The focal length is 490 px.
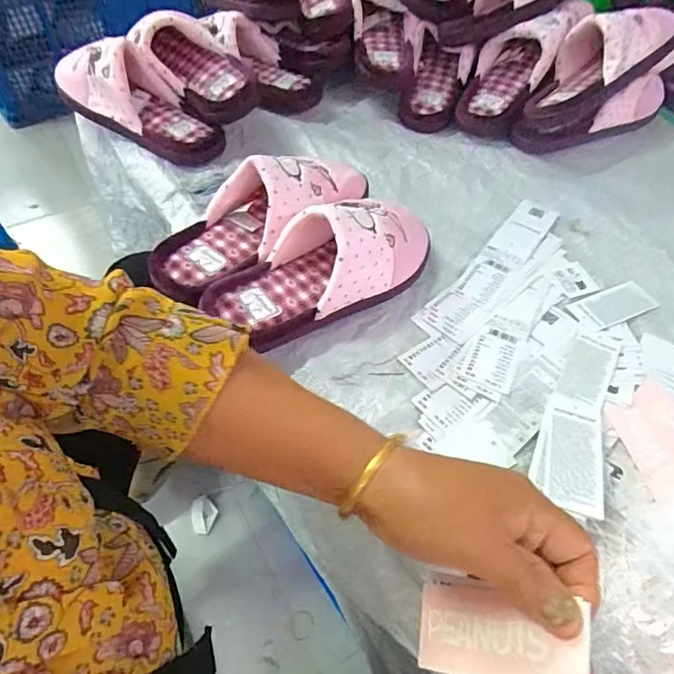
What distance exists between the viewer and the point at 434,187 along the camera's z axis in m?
0.576

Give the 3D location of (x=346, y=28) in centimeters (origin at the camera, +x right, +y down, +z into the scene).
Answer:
(1.3, -40.8, 64.4)

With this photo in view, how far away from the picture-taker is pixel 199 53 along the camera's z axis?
584 mm

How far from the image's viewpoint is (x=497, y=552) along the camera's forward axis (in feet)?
0.798

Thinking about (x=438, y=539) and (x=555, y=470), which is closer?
(x=438, y=539)

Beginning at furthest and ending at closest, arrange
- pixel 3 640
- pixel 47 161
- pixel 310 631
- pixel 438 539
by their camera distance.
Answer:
1. pixel 47 161
2. pixel 310 631
3. pixel 438 539
4. pixel 3 640

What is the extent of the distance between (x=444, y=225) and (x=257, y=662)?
0.688 meters

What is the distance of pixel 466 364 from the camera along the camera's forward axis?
0.423 m

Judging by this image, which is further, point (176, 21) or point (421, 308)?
point (176, 21)

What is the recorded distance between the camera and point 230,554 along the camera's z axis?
0.804 m

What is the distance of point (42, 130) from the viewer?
1397 millimetres

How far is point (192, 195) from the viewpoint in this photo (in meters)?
0.525

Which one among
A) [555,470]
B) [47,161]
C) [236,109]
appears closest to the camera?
[555,470]

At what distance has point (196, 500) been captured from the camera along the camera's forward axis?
2.810 feet

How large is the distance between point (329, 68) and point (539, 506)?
0.607 m

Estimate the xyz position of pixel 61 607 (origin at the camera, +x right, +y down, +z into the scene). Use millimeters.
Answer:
(-126, 123, 221)

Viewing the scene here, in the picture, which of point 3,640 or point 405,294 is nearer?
point 3,640

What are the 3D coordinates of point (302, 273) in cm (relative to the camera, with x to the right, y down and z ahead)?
(-3.2, -5.8, 44.6)

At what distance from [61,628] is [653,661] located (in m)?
0.324

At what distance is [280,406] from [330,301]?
5.88 inches

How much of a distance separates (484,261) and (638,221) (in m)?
0.201

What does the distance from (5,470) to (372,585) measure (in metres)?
0.283

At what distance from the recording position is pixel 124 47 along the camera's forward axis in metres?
0.531
